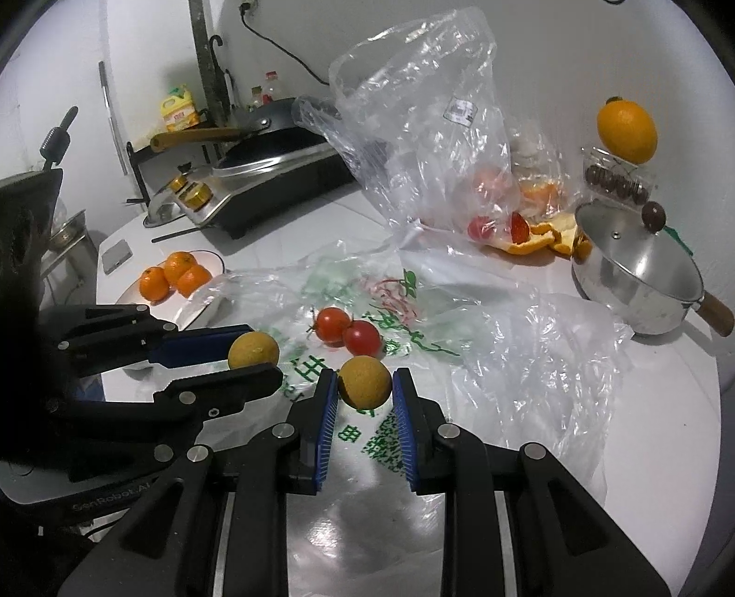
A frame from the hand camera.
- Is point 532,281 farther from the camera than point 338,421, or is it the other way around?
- point 532,281
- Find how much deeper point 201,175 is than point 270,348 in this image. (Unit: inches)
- ~12.9 inches
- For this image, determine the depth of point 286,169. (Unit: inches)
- ~14.1 inches
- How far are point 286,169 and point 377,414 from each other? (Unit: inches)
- ~13.2 inches
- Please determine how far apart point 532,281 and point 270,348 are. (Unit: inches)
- ~9.7 inches
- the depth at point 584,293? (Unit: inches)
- ~9.0 inches
